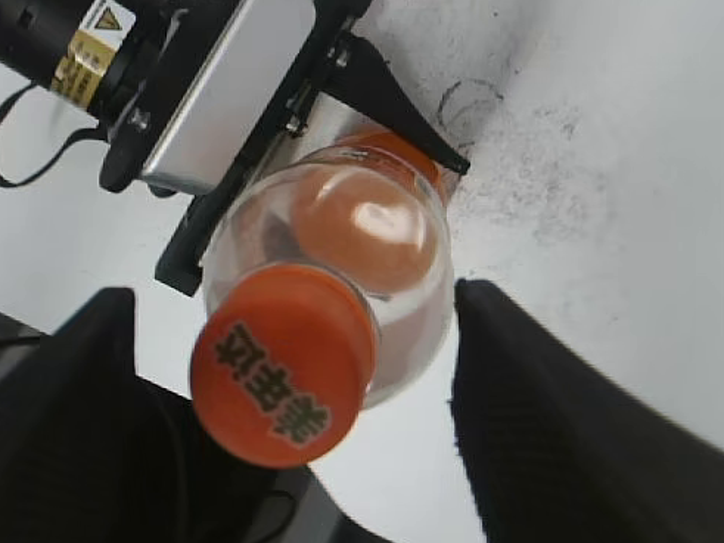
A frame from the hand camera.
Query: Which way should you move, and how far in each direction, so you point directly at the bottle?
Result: I'd say 0.6 cm right and 1.1 cm up.
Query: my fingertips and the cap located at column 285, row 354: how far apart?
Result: Distance is 1.3 cm.
